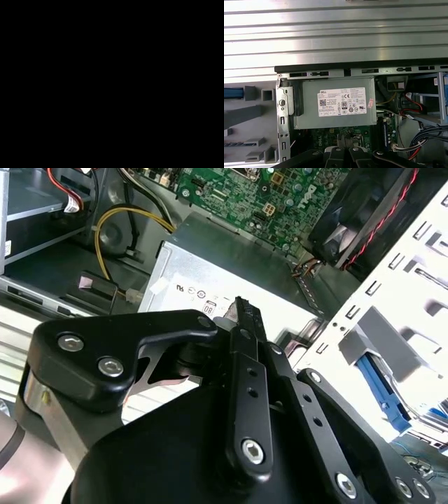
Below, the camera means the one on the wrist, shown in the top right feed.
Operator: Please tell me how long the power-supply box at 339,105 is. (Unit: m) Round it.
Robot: 0.11 m
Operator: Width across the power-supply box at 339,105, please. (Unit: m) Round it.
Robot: 0.08 m
